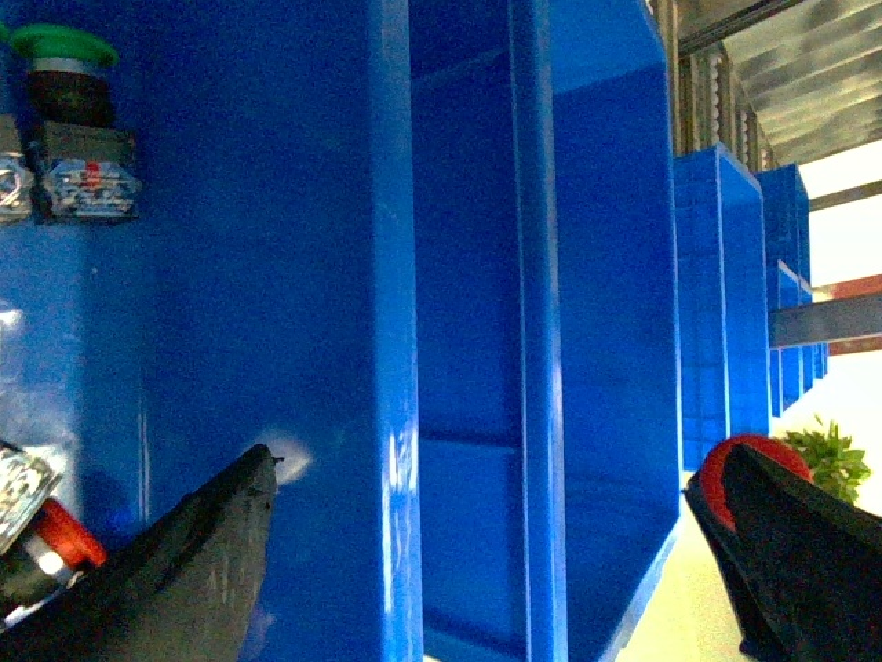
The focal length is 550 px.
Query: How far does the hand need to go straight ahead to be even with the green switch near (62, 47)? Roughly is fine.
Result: approximately 17cm
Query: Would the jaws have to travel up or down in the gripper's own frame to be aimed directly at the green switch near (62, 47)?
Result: up
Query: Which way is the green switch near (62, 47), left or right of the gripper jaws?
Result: left
